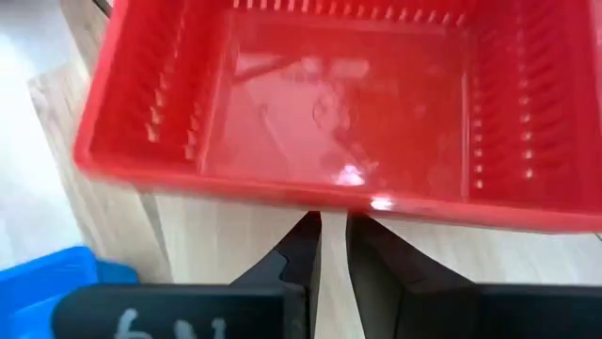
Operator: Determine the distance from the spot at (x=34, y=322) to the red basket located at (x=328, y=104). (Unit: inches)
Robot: Estimated: 8.7 in.
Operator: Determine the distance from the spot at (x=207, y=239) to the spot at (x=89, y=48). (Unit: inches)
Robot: Estimated: 6.7 in.
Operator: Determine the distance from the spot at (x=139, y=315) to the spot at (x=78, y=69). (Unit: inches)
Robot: Estimated: 10.0 in.
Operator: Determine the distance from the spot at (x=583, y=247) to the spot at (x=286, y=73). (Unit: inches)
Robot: Estimated: 8.4 in.
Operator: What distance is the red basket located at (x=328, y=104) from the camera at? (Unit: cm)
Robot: Around 16.9 cm.
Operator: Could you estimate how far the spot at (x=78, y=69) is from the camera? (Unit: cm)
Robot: 22.3 cm or so.
